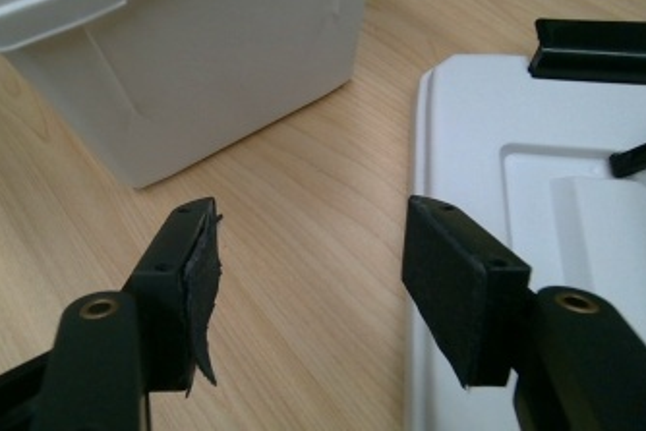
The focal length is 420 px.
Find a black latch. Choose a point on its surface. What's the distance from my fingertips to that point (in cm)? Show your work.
Where the fingertips would meet: at (311, 223), depth ≈ 11.2 cm
Black latch: at (606, 49), depth ≈ 20.9 cm
Forward = object depth − fingertip depth = 20.9 − 11.2 = 9.7 cm
Right of the fingertips ≈ 15.6 cm
Down from the fingertips ≈ -8.2 cm
Total distance = √(forward² + right² + down²) = √(9.7² + 15.6² + (-8.2)²) = 20.1 cm
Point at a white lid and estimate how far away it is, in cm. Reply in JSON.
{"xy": [546, 200], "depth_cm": 19.6}
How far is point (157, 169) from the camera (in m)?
0.226
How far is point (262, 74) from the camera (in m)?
0.210
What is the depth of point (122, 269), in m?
0.219
